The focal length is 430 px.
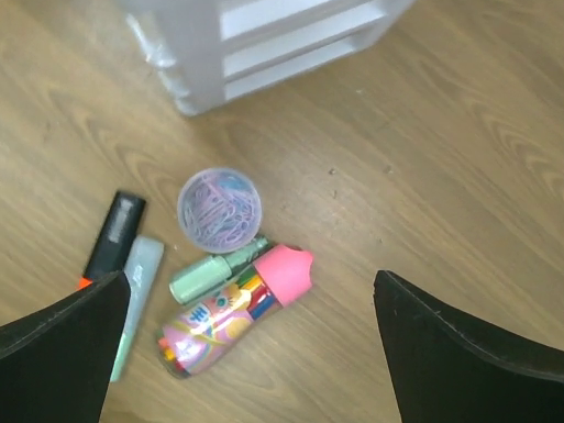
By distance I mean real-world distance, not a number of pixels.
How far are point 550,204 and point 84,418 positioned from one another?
39.7 centimetres

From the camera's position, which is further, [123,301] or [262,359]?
[262,359]

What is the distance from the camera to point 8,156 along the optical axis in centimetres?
32.6

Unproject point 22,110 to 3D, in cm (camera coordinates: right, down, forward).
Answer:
(-20.0, -7.8, 32.6)

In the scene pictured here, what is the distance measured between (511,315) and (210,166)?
291mm

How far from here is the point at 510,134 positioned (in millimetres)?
373

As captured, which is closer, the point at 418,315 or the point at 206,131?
the point at 418,315

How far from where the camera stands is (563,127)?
1.241 ft

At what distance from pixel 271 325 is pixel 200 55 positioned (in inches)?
8.92

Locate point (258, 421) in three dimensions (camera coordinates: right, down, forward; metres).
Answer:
(-0.019, 0.178, 0.358)

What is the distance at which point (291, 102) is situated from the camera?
0.350m

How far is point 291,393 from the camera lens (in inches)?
14.19

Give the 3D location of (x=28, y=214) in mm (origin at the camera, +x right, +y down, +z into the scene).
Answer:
(-199, 3, 330)

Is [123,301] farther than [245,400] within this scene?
No

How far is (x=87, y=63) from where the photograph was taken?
330 mm

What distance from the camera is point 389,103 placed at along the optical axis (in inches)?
14.14

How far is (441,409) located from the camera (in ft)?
0.304

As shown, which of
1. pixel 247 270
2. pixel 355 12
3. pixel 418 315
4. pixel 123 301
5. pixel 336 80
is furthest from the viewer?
pixel 336 80

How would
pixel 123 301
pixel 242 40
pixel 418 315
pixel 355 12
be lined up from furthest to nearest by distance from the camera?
pixel 355 12
pixel 242 40
pixel 123 301
pixel 418 315

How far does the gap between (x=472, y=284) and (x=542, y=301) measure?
6.9cm

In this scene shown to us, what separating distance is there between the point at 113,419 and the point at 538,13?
1.608 feet

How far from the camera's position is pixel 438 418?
0.095 metres

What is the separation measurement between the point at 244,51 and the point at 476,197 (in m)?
0.233
